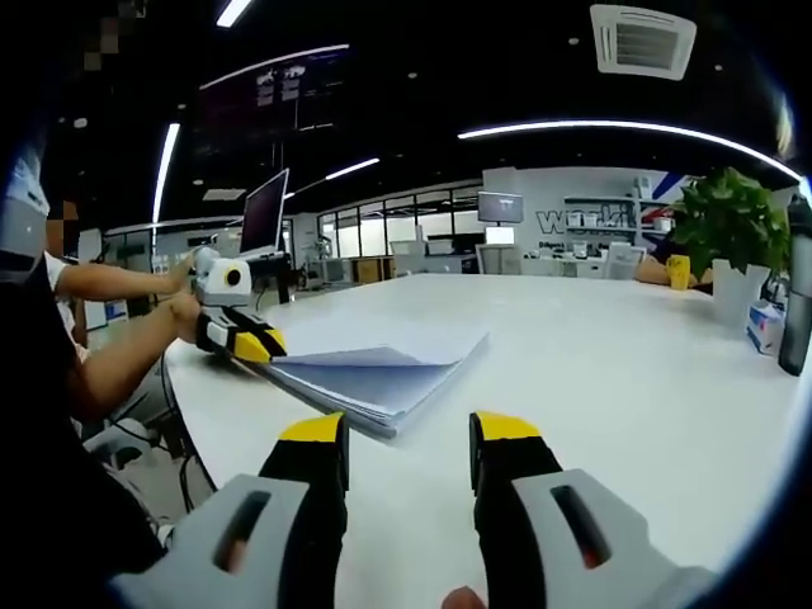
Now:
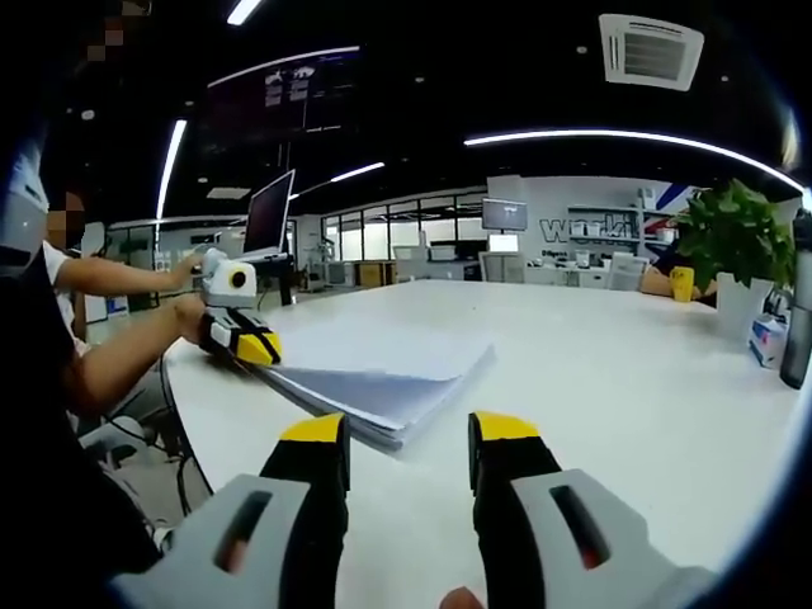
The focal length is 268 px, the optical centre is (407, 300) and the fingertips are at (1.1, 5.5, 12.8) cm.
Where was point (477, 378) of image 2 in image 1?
[473, 366]
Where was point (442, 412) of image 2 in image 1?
[437, 400]
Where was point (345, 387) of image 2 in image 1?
[343, 379]
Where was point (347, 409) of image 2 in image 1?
[343, 399]
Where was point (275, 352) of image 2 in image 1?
[281, 347]
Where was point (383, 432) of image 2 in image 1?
[378, 419]
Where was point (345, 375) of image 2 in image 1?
[342, 367]
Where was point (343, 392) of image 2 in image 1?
[340, 384]
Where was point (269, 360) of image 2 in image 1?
[267, 357]
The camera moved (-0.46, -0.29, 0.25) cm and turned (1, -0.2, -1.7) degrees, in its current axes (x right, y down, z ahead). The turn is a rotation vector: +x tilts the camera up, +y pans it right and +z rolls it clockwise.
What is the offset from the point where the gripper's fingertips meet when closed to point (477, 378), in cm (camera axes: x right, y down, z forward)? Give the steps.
Same point in image 1: (473, 366)
Lens distortion: small
With the camera's turn undone = (473, 366) rotated by (-1, 0.2, 1.7) degrees = (472, 373)
Parallax in x = 472 - 477 = -5 px, too small to triangulate
Depth by eye: about 27.6 cm
Right of the camera: about 7.7 cm
Down from the camera: about 8.5 cm
Offset = (right, down, depth) - fingertips = (7.7, 8.5, 27.6) - (1.1, 5.5, 12.8) = (6.6, 3.0, 14.8) cm
Would closing now pinch that exact spot? no
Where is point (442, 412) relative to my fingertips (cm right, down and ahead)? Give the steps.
Same point in image 1: (437, 400)
Lens distortion: small
With the camera's turn undone = (437, 400) rotated by (-1, 0.2, 1.7) degrees = (435, 406)
Parallax in x = 435 - 442 = -7 px, too small to triangulate
Depth by eye: about 21.5 cm
Right of the camera: about 3.0 cm
Down from the camera: about 9.7 cm
Offset = (right, down, depth) - fingertips = (3.0, 9.7, 21.5) - (1.1, 5.5, 12.8) = (1.9, 4.2, 8.7) cm
Would closing now pinch that exact spot? no
